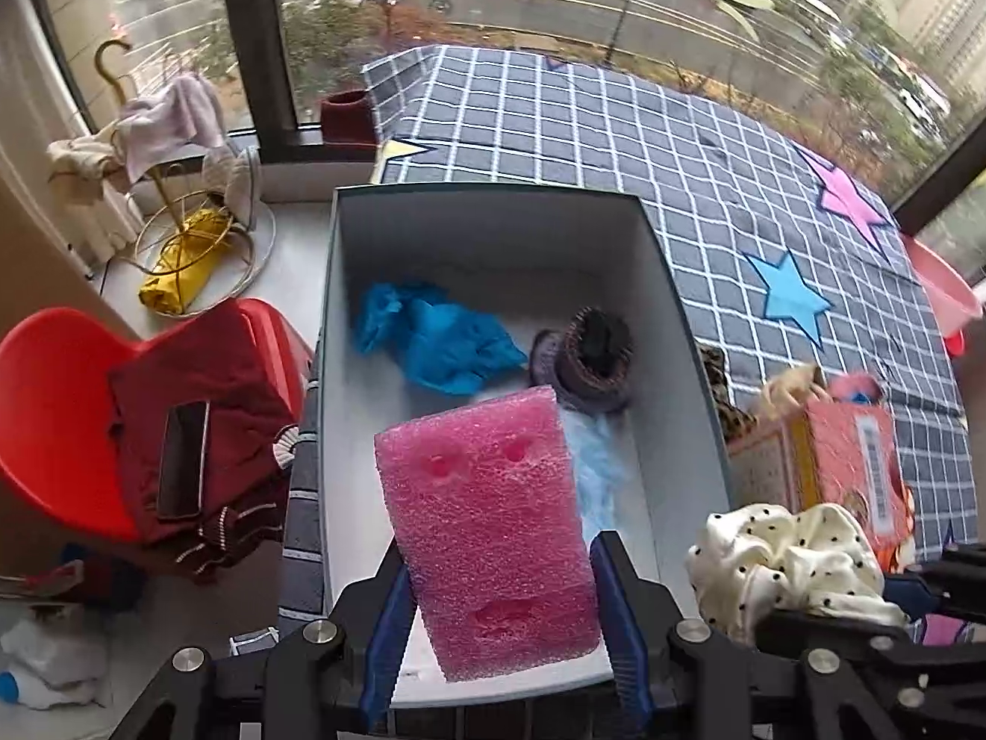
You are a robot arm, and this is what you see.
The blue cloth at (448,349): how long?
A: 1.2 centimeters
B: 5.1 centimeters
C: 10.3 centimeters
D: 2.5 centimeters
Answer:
C: 10.3 centimeters
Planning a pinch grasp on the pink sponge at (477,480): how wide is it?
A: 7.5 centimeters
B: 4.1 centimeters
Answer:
B: 4.1 centimeters
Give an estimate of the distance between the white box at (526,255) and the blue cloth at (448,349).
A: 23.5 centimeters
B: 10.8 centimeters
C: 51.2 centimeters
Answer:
B: 10.8 centimeters
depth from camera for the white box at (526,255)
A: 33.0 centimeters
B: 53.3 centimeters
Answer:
A: 33.0 centimeters
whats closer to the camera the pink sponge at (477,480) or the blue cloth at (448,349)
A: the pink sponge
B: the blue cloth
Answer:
A: the pink sponge
